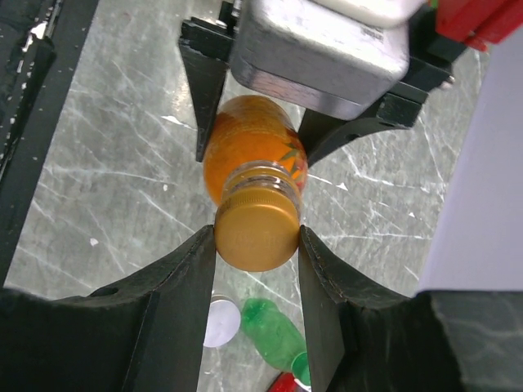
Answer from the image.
With image rows numbered from the top starting at zero, is the row number of the green bottle located at (279,340) larger than that of the cap located at (257,224)?
1: yes 2: no
Answer:
1: yes
Would the cap located at (257,224) need a longer hook than the green bottle located at (279,340) to pull it in to the camera?
1: yes 2: no
Answer:
2: no
Would a student be correct in claiming the camera is closer to the green bottle located at (279,340) than to the cap located at (257,224)?
1: no 2: yes
Answer:
1: no
